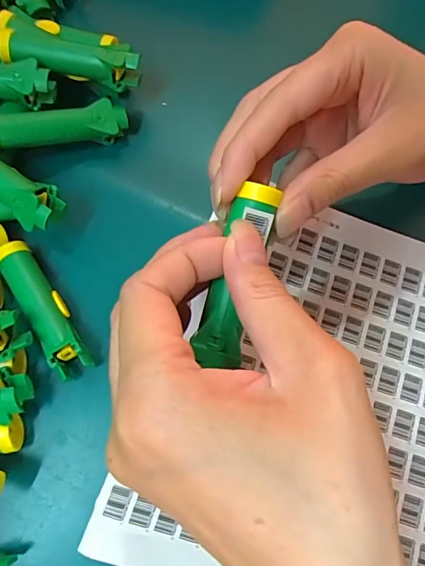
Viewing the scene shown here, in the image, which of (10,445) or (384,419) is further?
(384,419)

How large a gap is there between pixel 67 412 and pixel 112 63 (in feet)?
0.641

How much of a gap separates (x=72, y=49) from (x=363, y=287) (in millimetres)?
216

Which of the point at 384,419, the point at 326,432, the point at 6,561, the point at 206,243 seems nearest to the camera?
the point at 326,432

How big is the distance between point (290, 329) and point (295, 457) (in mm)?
38

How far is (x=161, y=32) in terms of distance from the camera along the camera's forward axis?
0.400 meters

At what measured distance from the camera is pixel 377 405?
24.7 cm

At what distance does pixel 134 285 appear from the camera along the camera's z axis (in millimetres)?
148

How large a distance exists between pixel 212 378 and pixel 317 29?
36.9 centimetres

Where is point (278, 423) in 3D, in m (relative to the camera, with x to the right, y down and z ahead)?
(0.018, 0.037, 0.121)

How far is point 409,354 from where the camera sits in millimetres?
254

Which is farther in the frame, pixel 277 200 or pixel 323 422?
pixel 277 200

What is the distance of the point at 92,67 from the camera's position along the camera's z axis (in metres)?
0.262

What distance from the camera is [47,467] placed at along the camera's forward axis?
23.5cm

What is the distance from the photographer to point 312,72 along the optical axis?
173mm

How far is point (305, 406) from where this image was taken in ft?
0.404

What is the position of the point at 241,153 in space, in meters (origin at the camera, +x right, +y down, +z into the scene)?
(0.011, -0.049, 0.172)

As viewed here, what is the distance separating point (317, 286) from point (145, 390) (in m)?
0.159

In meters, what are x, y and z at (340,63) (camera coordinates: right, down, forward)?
(0.049, -0.085, 0.175)

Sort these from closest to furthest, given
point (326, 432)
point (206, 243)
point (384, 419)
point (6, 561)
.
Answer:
point (326, 432) < point (206, 243) < point (6, 561) < point (384, 419)

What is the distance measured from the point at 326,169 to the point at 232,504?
0.129 meters

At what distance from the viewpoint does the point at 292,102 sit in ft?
0.571

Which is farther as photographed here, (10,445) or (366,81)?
(10,445)
